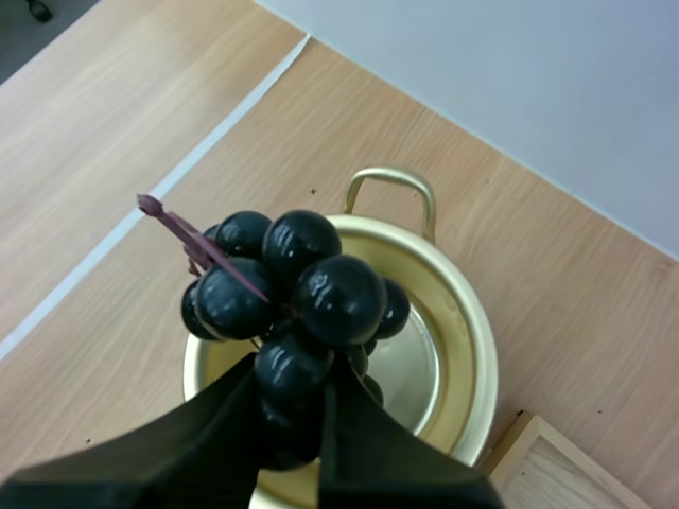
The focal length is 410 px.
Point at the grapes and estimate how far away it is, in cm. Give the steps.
Position in the image: (317, 297)
Edges: (314, 334), (369, 267)
Size in pixels = √((369 − 314)² + (334 − 267)²) = 87 px
Actual size ≈ 2.2 cm
Depth = focal length × actual size ÷ size in pixels = 410 × 2.2 ÷ 87 = 10.4 cm
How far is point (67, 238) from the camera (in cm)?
34.3
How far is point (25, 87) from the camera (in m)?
0.402
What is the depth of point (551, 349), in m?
0.272
